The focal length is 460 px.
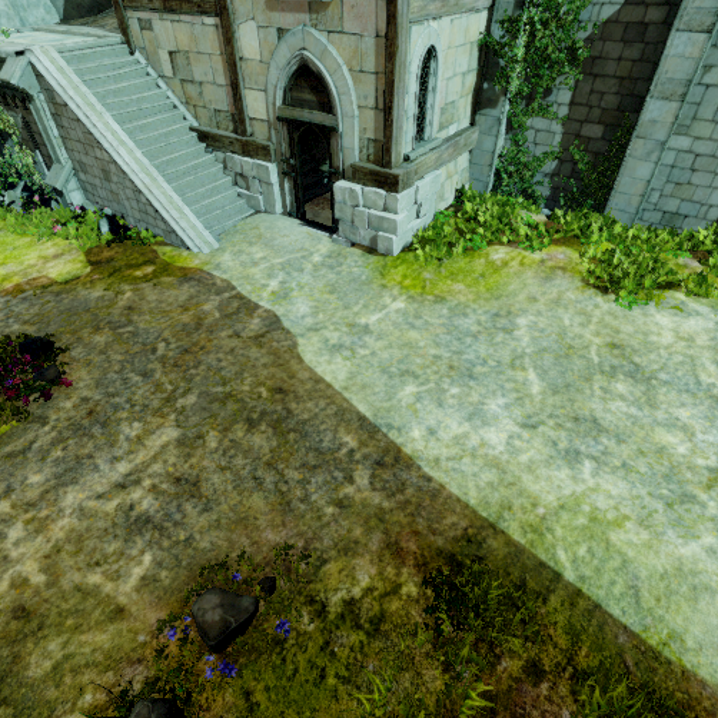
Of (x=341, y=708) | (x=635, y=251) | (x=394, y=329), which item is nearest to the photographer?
(x=341, y=708)

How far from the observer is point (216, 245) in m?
11.3

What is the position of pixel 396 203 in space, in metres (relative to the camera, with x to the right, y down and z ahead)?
(0.80, -3.30, 9.82)

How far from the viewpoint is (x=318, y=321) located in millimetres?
8983

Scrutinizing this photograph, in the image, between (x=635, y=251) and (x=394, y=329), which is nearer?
(x=394, y=329)

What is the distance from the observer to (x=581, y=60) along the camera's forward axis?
34.2 ft

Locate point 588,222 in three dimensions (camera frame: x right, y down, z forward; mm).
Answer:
(5218, -3101, 10541)

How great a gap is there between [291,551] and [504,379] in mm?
4380

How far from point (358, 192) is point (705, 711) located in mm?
9602

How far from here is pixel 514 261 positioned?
10.1m

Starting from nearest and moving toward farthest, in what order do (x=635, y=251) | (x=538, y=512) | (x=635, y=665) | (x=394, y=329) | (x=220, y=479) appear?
1. (x=635, y=665)
2. (x=538, y=512)
3. (x=220, y=479)
4. (x=394, y=329)
5. (x=635, y=251)

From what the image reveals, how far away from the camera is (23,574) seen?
17.3ft

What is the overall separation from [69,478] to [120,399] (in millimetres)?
1512

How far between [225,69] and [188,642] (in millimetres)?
11707

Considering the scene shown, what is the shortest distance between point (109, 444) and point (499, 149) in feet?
38.0

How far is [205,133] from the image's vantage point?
12179mm

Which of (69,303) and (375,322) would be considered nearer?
(375,322)

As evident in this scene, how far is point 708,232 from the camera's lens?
1021 cm

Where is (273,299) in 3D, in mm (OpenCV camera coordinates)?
(-1784, -1235, 9560)

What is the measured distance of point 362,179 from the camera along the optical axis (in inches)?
397

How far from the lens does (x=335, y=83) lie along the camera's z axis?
940 cm

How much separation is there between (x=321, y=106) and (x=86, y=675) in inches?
409

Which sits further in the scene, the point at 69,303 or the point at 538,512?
the point at 69,303
